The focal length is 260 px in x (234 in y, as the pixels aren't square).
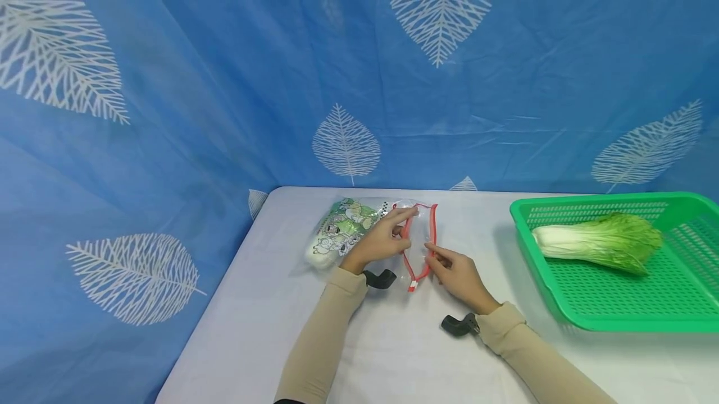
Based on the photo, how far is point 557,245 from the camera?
492mm

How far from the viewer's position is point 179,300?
0.47 meters

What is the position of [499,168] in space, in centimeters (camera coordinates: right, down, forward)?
(34.3, -9.2, 63.5)

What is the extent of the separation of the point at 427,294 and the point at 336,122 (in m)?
0.45

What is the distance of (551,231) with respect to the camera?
0.51 m

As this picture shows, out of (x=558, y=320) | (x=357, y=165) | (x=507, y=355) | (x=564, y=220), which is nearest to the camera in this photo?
(x=507, y=355)

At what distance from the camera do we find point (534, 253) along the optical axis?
44.6cm

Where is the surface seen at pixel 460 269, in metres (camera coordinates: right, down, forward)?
(0.187, 0.136, 0.477)

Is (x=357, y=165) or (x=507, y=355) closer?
(x=507, y=355)

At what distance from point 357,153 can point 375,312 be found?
398 mm

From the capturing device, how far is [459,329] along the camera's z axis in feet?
1.48

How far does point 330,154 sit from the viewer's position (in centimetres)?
65.9

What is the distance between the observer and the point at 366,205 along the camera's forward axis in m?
0.60

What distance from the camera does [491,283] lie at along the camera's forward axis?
525mm

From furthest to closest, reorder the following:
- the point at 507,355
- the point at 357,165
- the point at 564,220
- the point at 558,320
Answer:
1. the point at 357,165
2. the point at 564,220
3. the point at 558,320
4. the point at 507,355

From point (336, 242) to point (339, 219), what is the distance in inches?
2.44

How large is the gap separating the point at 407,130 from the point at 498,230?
1.087 feet

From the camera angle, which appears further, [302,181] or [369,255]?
[302,181]

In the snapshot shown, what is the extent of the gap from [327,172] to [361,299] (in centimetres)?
38.8

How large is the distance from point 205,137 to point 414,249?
1.701 ft

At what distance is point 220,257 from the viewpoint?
23.70 inches

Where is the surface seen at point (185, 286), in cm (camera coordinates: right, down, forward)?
(-31.9, 17.5, 49.2)
